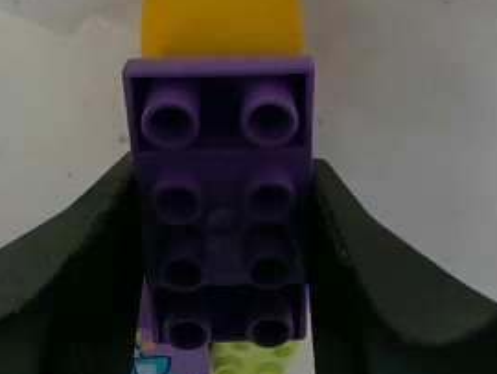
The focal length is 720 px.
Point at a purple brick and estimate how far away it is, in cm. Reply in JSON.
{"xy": [219, 128], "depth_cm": 12.3}
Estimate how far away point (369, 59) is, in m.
0.227
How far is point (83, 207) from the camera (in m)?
0.113
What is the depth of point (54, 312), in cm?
7.6
